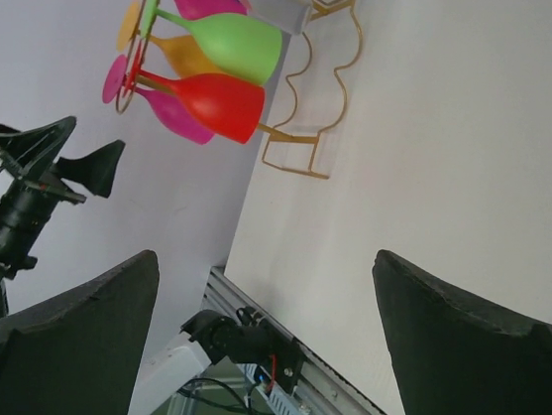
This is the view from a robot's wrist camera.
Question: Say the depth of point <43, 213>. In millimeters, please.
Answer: 471mm

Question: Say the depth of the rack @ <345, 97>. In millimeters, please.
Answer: 659mm

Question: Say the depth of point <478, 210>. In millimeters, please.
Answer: 428mm

